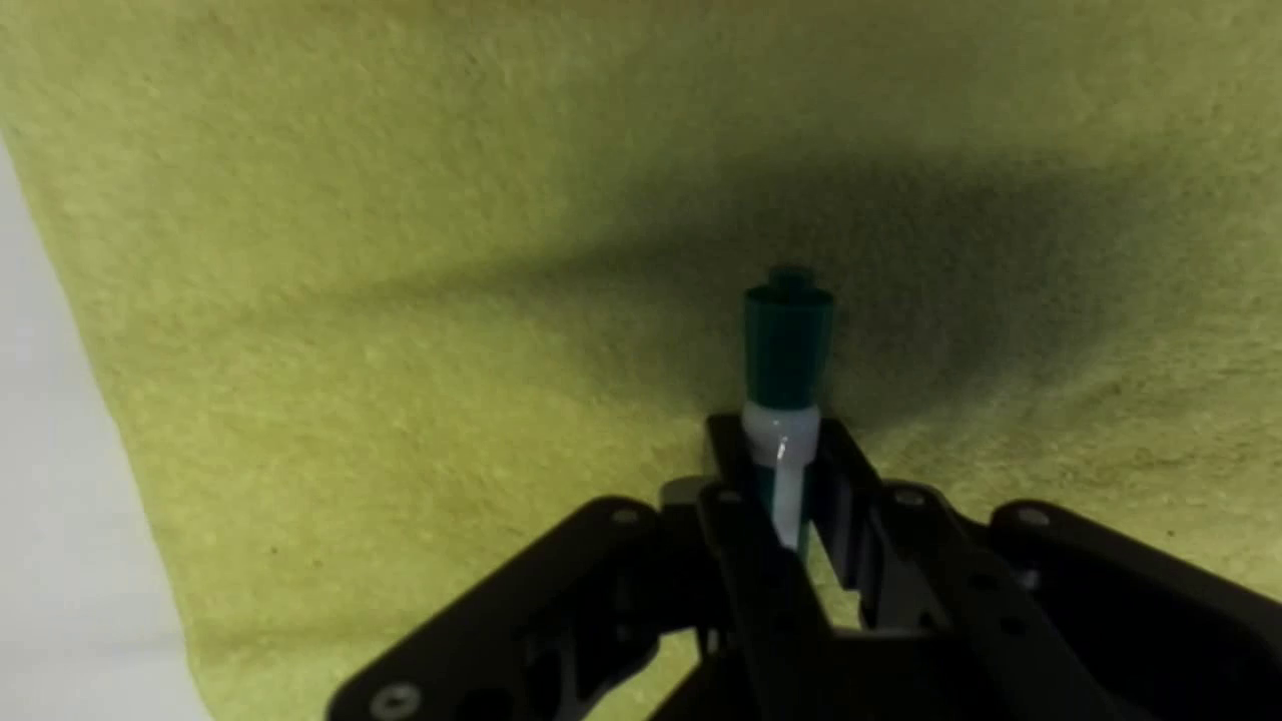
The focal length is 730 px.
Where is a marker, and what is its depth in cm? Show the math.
Position in the image: (785, 303)
Opposite edges: (743, 408), (819, 411)
Size in the image = sqrt((819 - 743)^2 + (411 - 408)^2) = 76 px
Real size: about 1.6 cm
Distance from the camera = focal length * real size / size in the image = 730 * 1.6 / 76 = 15.4 cm
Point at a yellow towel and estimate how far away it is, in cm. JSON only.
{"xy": [416, 213], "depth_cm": 16.2}
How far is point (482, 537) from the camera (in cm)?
18.9
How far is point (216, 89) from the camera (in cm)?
15.4
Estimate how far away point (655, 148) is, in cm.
15.6
